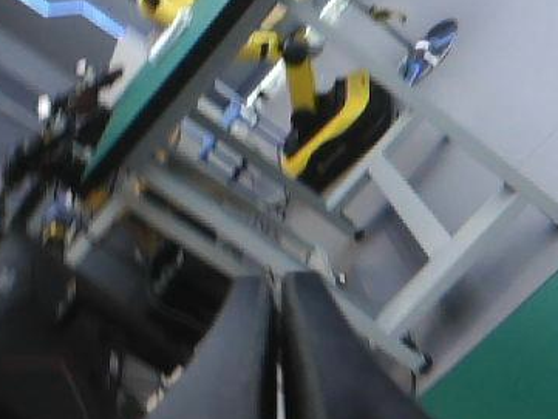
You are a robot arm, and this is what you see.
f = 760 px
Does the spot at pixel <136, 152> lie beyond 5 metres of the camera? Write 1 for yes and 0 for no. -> 0
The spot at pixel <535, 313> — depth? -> Approximately 0.67 metres.
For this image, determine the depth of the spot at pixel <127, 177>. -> Approximately 2.20 metres.
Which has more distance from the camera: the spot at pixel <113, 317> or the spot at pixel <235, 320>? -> The spot at pixel <113, 317>.
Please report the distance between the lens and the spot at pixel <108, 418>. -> Approximately 1.97 metres.
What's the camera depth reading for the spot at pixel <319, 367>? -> Approximately 0.09 metres.
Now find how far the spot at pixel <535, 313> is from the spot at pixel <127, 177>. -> Approximately 1.68 metres.
